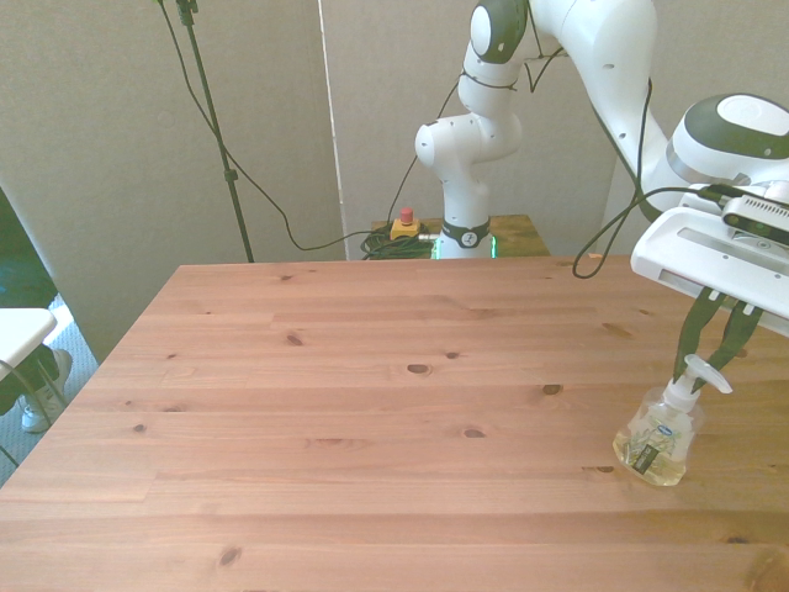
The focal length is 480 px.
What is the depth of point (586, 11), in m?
0.622
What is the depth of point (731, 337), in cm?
43.8
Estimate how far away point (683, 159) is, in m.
0.533
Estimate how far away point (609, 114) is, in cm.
66.6
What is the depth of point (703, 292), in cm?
46.6
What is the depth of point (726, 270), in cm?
46.4
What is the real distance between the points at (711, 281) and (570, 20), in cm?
40.4
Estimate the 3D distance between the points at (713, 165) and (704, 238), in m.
0.084
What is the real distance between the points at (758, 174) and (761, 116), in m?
0.058
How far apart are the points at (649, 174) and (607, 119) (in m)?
0.104
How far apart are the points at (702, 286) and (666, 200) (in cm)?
16.0
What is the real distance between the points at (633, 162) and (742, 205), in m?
0.200
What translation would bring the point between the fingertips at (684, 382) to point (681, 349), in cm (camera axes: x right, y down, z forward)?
0.0, -2.9, 0.5
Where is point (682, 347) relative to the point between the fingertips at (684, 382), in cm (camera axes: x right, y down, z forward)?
0.1, -3.2, 0.6
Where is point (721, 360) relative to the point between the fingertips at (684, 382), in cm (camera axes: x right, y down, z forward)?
2.8, -2.1, -0.8
